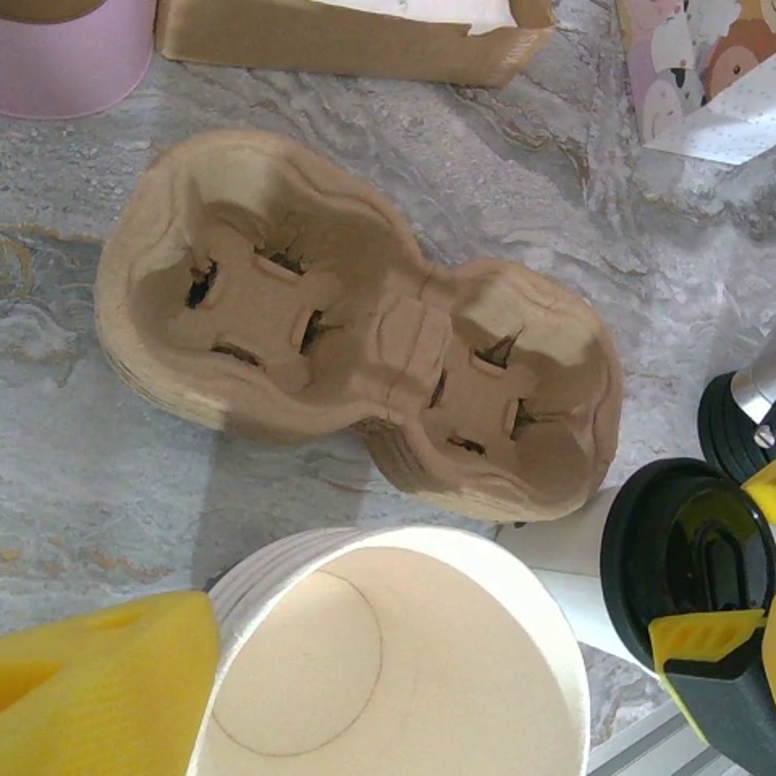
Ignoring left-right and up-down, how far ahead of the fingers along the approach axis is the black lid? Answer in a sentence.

Along the gripper's pointing direction, the black lid lies ahead of the fingertips by 4.7 inches.

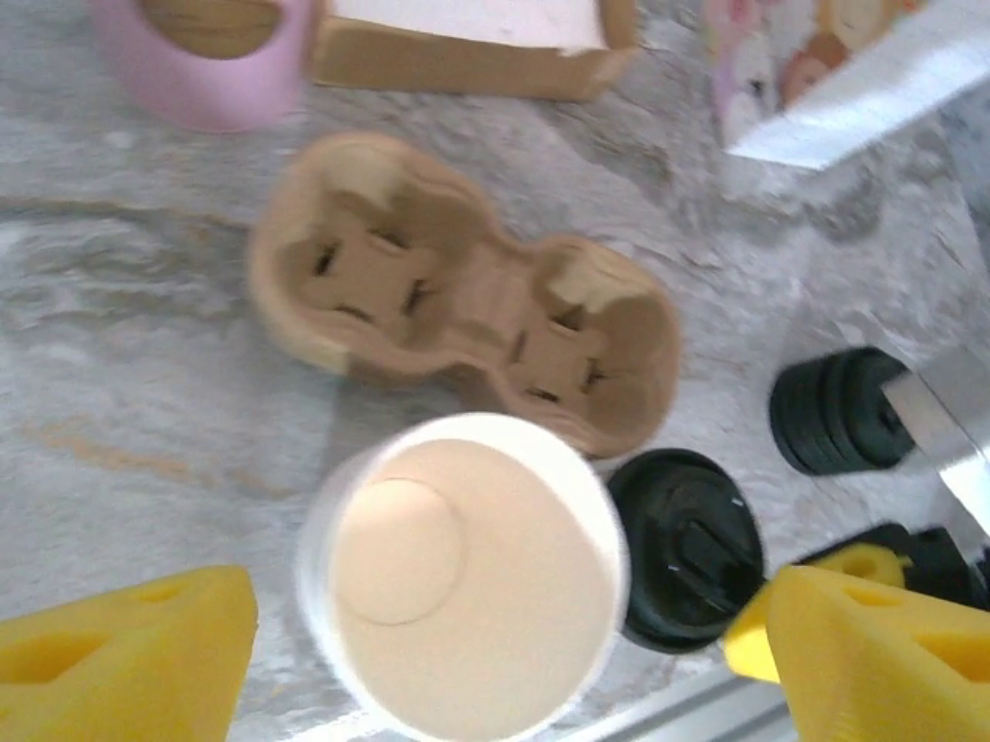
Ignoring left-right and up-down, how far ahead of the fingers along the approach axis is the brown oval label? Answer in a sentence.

Along the gripper's pointing direction, the brown oval label lies ahead of the fingertips by 9.0 inches.

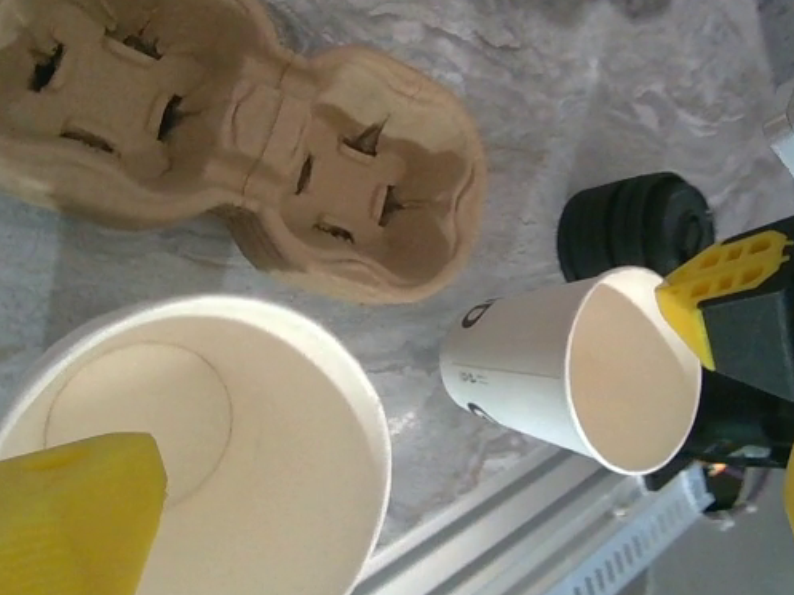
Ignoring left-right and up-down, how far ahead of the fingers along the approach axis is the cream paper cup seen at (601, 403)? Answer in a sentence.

Along the gripper's pointing direction, the cream paper cup seen at (601, 403) lies ahead of the fingertips by 6.8 inches.

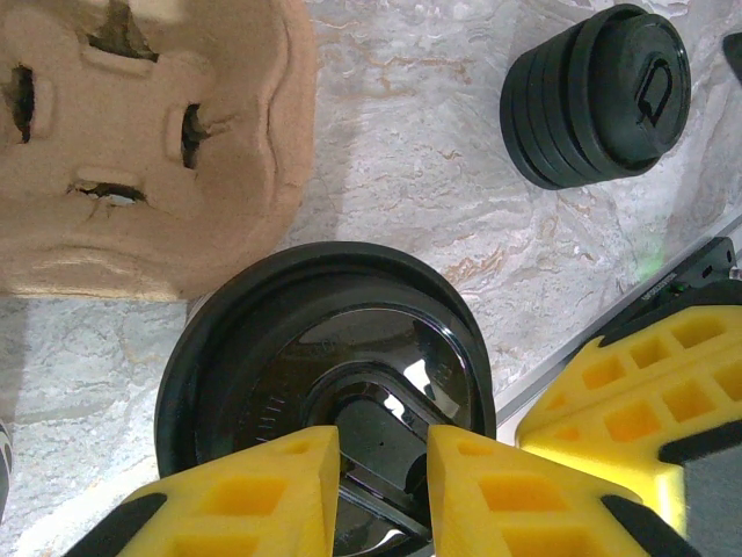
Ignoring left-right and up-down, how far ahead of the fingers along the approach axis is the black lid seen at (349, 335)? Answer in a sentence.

Along the gripper's pointing direction, the black lid seen at (349, 335) lies ahead of the fingertips by 0.6 inches.

